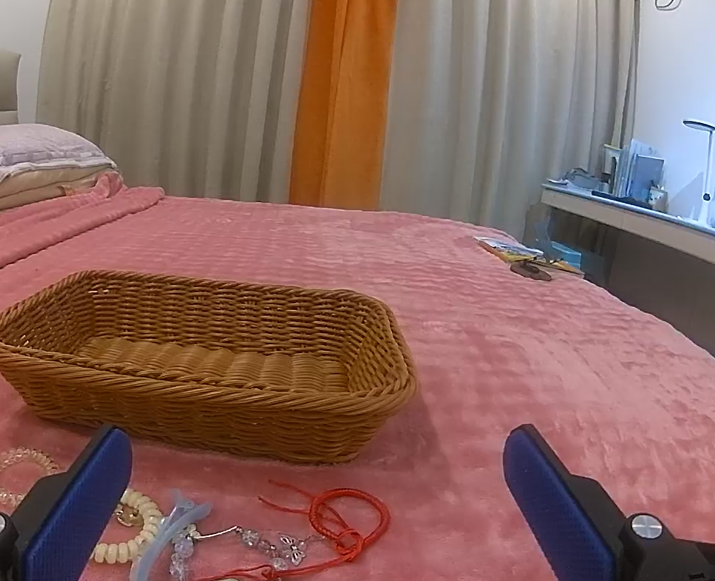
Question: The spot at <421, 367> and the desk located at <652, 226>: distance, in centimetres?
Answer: Approx. 133.8 cm

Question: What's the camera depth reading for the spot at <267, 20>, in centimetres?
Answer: Approx. 175.8 cm

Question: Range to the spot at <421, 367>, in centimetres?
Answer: Approx. 40.4 cm

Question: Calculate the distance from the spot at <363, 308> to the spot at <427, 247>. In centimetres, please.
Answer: Approx. 62.1 cm

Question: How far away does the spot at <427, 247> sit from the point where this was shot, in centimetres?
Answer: Approx. 97.7 cm

